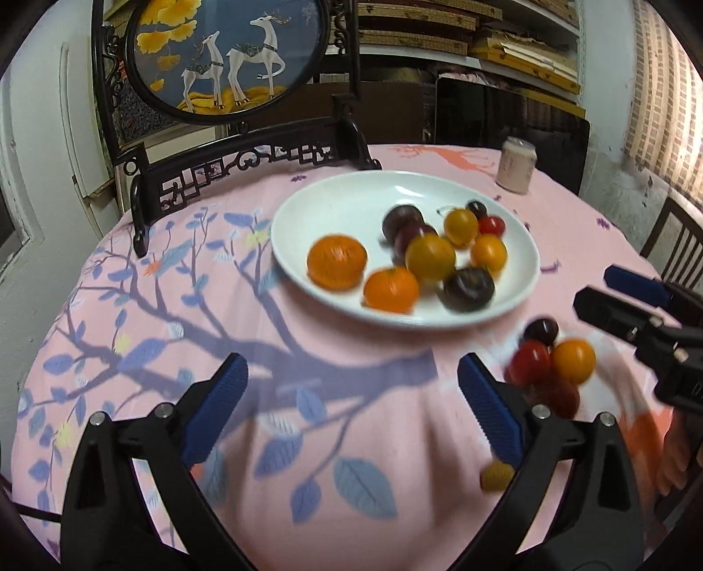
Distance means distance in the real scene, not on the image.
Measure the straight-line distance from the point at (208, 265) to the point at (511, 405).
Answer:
Estimated: 10.7in.
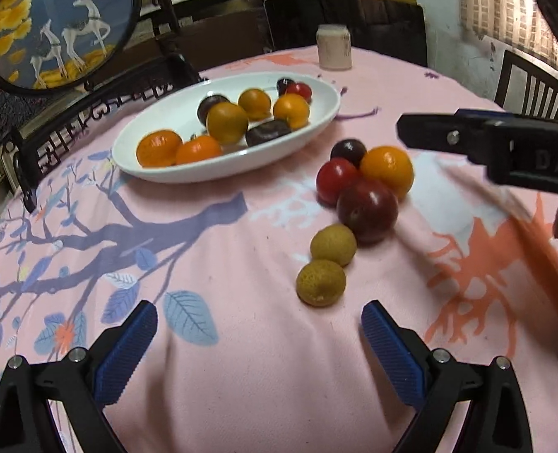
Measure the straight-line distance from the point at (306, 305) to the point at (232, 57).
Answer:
Estimated: 46.3in.
